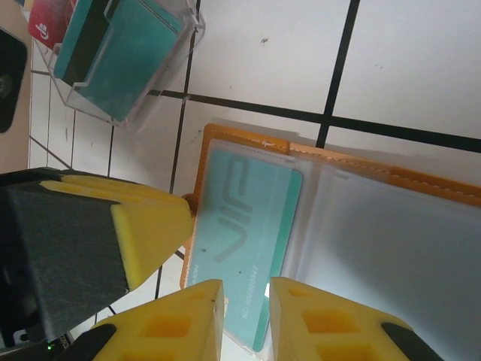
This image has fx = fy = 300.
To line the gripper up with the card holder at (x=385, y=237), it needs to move 4.6 cm to the right.
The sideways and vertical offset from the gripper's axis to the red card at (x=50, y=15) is 12.7 cm to the left and 8.5 cm up.
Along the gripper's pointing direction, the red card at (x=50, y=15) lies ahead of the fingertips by 15.4 cm.
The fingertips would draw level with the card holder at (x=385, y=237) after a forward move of 1.1 cm.
